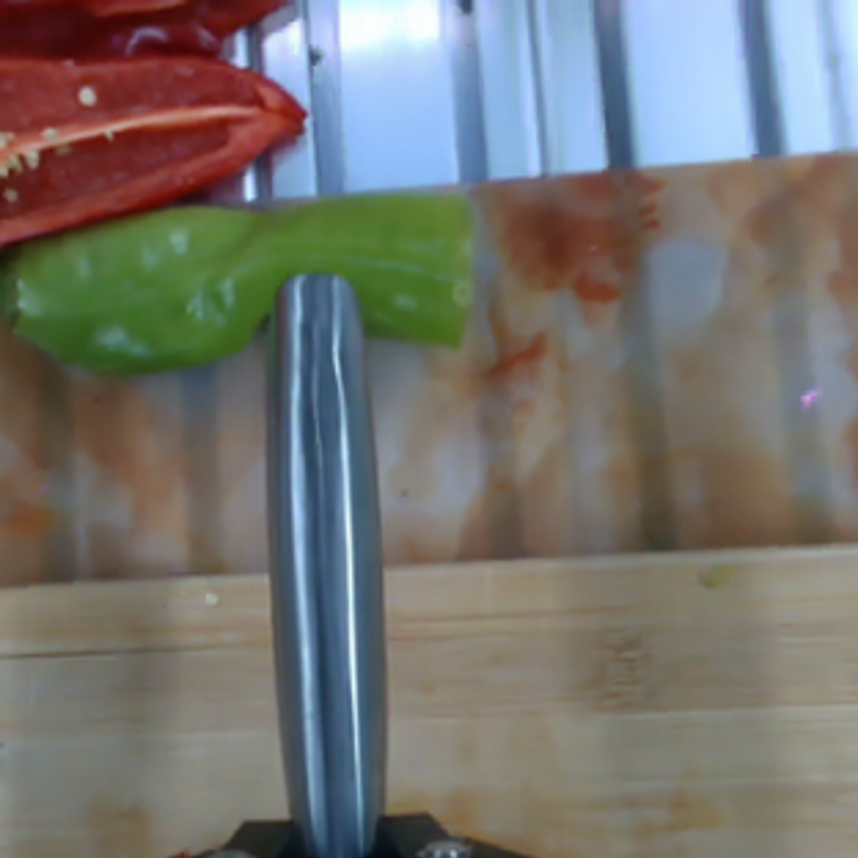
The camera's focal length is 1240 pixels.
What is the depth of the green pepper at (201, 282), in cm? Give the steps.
Real size ≈ 4.1 cm
Edge pixels: (195, 206), (209, 360)
Apparent size = √((209 − 195)² + (360 − 206)²) = 155 px
Depth = focal length × real size ÷ apparent size = 1240 × 4.1 ÷ 155 = 32.8 cm
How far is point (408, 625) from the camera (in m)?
0.312
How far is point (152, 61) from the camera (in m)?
0.334
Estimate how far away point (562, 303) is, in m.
0.339
